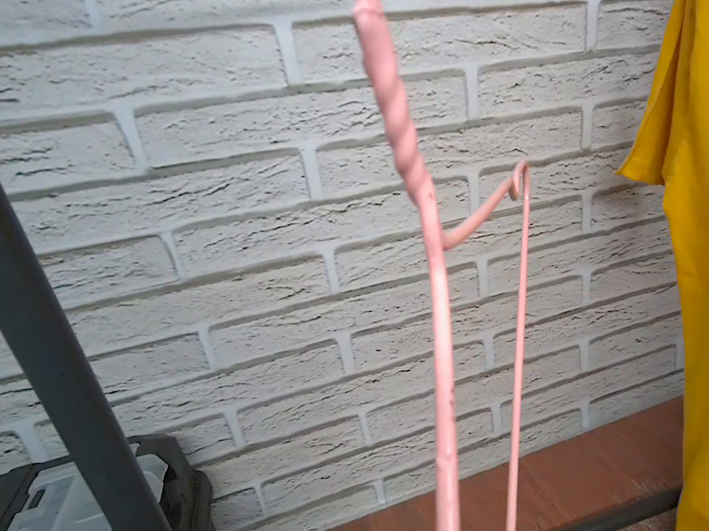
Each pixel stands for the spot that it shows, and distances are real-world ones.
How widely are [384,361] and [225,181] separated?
23.7 centimetres

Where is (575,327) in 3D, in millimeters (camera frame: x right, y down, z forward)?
(292, 76, 581)

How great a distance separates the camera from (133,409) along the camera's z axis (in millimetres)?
519

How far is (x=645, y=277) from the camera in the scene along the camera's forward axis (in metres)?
0.581

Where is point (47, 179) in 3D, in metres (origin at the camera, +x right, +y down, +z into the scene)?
(-0.241, -0.059, 0.464)

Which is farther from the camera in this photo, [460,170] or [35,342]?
[460,170]

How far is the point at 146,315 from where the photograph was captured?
502 millimetres

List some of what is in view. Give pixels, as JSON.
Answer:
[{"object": "bare pink hanger", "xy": [443, 343]}]

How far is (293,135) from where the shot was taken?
0.482m

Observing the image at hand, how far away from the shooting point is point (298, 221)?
0.501 m

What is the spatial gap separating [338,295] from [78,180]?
23.5cm

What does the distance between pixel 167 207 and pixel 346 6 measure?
229mm

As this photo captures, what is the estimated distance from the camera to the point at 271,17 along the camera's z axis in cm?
45.6

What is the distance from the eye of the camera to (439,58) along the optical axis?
0.484 metres

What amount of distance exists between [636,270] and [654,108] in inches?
8.92

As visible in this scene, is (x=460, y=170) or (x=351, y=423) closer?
(x=460, y=170)

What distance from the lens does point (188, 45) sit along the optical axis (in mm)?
452

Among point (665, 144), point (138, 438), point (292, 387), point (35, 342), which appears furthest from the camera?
point (292, 387)
